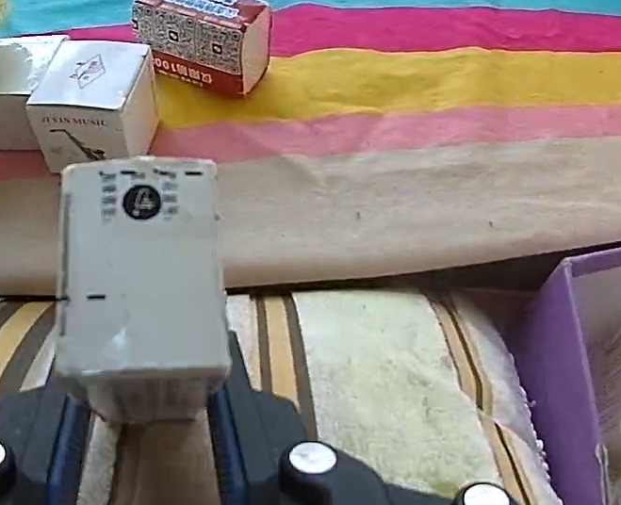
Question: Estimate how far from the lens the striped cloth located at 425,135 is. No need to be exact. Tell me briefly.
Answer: That's 249mm.

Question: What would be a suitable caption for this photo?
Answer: Gripper holding a carton above striped fabrics

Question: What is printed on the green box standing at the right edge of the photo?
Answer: The box at the right edge is purple rather than green, and no printing is visible on it.

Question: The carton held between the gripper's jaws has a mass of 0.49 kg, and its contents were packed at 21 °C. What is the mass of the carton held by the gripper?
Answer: The carton held by the gripper has a mass of 0.49 kg.

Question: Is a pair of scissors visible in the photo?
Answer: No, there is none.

